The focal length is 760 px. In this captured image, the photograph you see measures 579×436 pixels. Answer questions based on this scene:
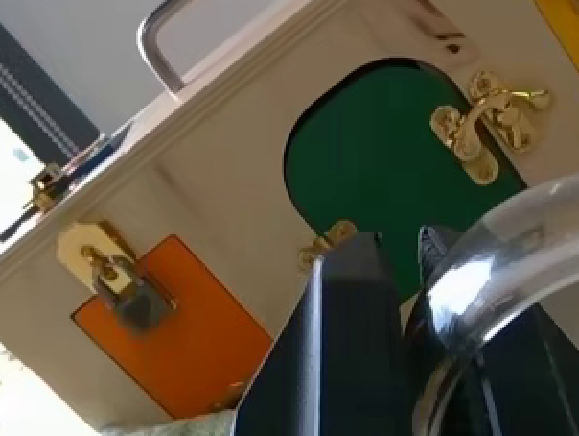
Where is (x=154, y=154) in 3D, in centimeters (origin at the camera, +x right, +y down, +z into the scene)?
(-4.1, -1.9, 23.5)

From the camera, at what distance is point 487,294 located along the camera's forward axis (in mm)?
72

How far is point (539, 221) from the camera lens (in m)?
0.074

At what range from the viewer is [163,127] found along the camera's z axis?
23.4 centimetres

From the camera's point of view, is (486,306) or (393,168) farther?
(393,168)

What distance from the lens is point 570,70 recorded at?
248 millimetres

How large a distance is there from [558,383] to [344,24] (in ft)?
0.583

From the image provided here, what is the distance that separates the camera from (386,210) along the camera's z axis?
248 millimetres

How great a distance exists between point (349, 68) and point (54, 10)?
399 mm

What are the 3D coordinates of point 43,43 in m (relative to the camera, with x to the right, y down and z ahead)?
(-0.183, -0.131, 0.574)

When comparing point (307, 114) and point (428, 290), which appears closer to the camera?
point (428, 290)

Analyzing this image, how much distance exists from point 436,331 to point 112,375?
197mm

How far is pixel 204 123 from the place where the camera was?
233 millimetres

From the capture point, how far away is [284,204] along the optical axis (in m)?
0.241

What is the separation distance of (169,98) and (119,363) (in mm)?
93

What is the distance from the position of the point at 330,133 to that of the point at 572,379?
0.176m

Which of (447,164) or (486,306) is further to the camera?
(447,164)

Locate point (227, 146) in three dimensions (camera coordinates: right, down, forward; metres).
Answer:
(-0.019, -0.022, 0.235)

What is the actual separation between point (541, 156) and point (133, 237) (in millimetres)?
137

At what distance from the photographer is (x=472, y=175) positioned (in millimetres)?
249

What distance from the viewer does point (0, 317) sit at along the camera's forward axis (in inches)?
9.76
